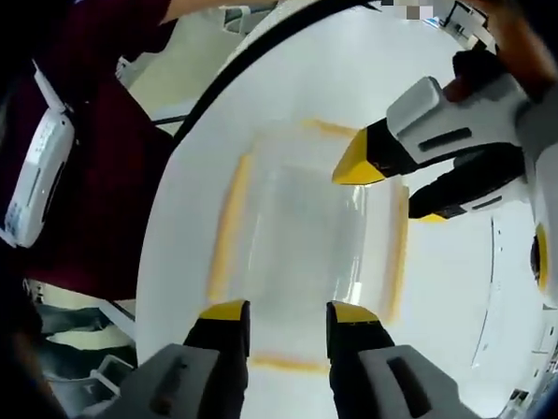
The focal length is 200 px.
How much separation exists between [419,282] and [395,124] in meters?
0.216

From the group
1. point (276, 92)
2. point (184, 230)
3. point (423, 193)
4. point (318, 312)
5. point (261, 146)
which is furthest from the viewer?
point (276, 92)

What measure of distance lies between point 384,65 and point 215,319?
524mm

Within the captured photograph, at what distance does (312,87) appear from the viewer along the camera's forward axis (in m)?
0.280

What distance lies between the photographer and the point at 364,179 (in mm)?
110

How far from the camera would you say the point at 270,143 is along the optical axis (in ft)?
0.812

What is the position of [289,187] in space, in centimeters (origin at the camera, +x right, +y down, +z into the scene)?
(1.2, -2.6, 22.9)

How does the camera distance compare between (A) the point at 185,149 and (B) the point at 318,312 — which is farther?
(A) the point at 185,149

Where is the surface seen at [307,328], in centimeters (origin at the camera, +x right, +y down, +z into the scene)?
(2.9, 12.8, 18.4)

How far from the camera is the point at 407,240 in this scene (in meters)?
0.206

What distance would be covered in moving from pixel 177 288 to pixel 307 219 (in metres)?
0.175

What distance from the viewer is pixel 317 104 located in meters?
0.267

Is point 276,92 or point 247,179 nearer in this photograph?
point 247,179

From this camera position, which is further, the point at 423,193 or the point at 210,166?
the point at 210,166

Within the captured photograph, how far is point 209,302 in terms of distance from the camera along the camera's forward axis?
7.68 inches

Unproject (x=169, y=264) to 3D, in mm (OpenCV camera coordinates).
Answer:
(-134, 65, 208)

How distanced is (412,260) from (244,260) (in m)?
0.203

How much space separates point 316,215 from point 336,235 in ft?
0.102

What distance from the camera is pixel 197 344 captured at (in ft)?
0.205

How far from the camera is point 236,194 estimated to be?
0.751 ft

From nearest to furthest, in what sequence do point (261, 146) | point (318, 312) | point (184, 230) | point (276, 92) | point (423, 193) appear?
point (423, 193)
point (318, 312)
point (184, 230)
point (261, 146)
point (276, 92)

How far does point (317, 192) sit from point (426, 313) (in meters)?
0.219

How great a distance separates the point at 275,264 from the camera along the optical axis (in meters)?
0.205
